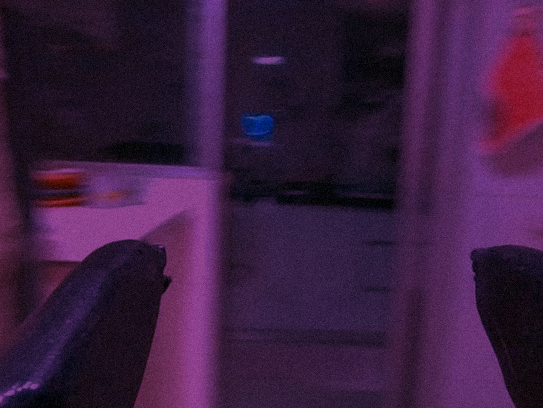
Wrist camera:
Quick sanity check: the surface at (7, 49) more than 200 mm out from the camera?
Yes
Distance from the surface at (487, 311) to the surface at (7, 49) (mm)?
554 mm
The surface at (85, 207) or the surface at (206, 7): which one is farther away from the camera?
The surface at (206, 7)
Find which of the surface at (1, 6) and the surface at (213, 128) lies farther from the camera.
The surface at (213, 128)
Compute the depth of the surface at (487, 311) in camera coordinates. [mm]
96 mm
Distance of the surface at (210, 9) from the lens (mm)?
1129 mm
